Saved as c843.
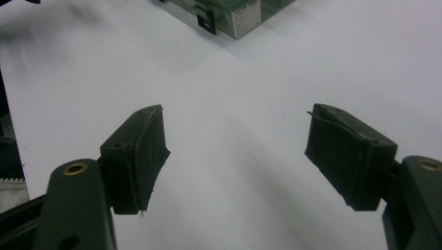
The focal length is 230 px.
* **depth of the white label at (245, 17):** 8.6in
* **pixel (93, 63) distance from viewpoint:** 10.3in
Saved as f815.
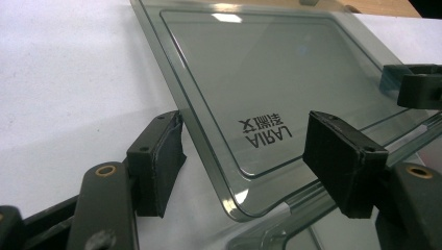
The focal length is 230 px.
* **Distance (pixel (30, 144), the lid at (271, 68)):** 5.5in
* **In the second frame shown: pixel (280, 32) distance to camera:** 7.2in
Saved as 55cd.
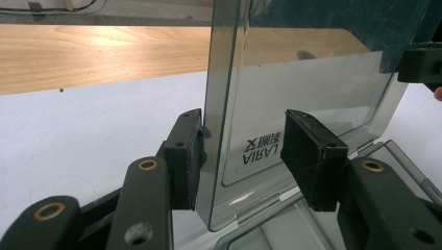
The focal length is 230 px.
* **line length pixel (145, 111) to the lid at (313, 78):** 4.8in
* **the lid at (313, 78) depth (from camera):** 5.1in
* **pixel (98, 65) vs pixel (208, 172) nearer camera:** pixel (208, 172)
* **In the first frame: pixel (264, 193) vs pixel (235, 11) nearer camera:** pixel (264, 193)
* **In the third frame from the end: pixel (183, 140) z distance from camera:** 7.0in
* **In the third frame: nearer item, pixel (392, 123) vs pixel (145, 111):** pixel (145, 111)
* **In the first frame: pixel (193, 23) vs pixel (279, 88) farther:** pixel (193, 23)
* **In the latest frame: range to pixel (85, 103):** 6.4in
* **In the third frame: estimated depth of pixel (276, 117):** 4.7in
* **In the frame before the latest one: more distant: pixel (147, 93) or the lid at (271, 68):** the lid at (271, 68)
